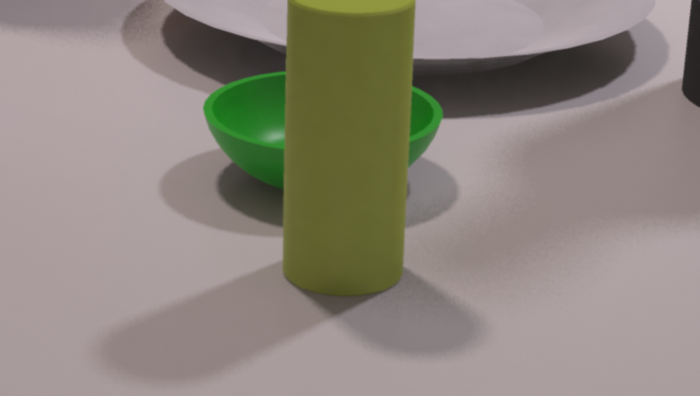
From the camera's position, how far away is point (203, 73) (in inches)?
27.86

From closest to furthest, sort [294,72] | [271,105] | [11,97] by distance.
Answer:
[294,72] → [271,105] → [11,97]

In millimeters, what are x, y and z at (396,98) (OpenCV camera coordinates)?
(13, -28, 507)

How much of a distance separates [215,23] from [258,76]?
7.7 cm

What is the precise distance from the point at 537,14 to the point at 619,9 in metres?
0.045

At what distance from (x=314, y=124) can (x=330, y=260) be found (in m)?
0.042

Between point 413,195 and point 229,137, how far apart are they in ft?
0.217

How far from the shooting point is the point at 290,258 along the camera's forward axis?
20.86 inches

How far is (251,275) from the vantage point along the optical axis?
1.763 ft

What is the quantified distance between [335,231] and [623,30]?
0.234 m

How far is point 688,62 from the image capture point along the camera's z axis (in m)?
0.696

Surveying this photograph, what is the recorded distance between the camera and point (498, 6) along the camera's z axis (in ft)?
2.602

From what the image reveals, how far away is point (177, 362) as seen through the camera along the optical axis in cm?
48.5

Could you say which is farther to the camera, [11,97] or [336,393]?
[11,97]

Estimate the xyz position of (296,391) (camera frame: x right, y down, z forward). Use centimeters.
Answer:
(-1.4, 5.1, 47.2)

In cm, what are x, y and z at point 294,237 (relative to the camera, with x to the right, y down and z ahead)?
(-1.6, 1.2, 52.5)

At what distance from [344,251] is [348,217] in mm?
11

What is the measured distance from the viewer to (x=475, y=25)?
0.766 metres

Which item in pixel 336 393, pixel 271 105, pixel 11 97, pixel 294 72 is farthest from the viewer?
pixel 11 97

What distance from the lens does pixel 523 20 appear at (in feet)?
2.541

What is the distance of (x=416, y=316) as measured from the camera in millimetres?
515

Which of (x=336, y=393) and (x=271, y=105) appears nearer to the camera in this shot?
(x=336, y=393)
